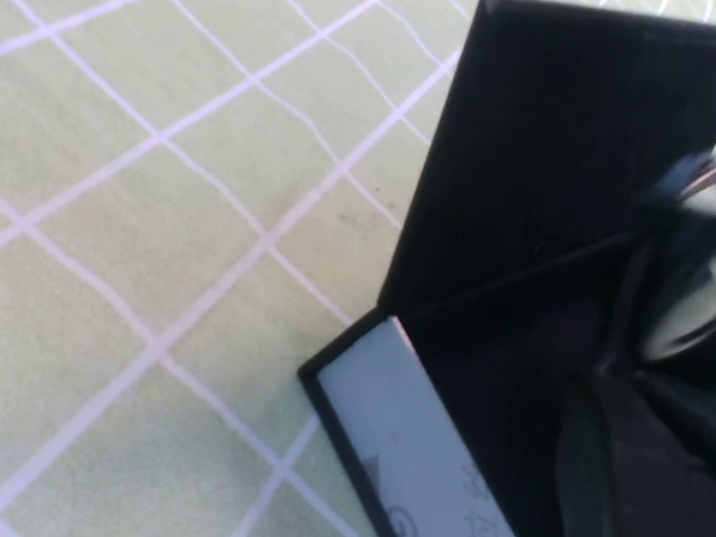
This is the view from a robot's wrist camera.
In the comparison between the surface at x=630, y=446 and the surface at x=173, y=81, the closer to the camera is the surface at x=630, y=446.
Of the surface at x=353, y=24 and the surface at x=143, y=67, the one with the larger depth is the surface at x=353, y=24.
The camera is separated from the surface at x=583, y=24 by 14.8 cm.
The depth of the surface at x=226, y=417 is 16.3 cm.
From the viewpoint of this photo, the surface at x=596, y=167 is 19.7 cm away.
